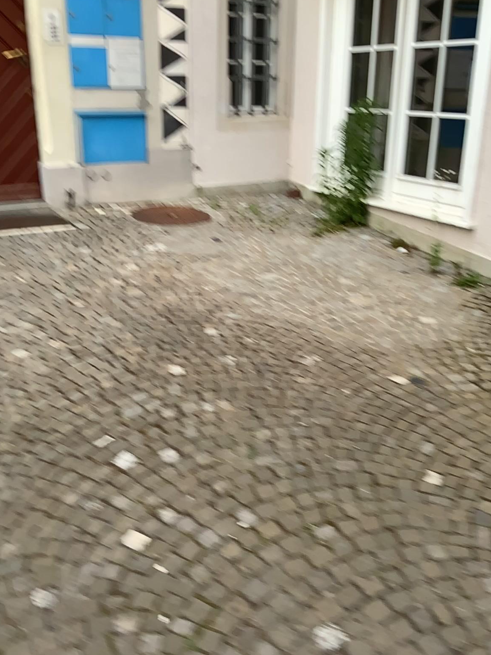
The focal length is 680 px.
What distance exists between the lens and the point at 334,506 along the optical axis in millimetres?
2377

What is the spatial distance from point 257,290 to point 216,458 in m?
1.82

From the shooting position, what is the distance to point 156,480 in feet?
8.12

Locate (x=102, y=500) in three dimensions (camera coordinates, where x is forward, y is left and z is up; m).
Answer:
(2.37, 0.50, -0.60)

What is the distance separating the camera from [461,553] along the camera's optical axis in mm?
2174

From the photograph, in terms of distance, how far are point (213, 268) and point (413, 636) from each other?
3.09 m

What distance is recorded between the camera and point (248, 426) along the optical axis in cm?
282

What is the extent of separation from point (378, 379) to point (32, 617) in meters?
1.95

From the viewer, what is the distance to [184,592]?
199 centimetres

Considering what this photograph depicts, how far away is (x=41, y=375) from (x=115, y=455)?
738mm

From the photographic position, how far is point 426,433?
2.85 m

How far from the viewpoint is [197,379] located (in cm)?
317

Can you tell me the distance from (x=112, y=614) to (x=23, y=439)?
39.1 inches

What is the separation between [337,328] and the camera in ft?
12.4

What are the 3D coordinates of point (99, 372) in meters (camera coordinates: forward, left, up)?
(3.18, 0.68, -0.21)

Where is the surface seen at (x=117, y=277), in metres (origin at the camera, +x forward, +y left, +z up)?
(4.32, 0.81, 0.32)

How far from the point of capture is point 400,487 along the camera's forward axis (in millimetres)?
2498
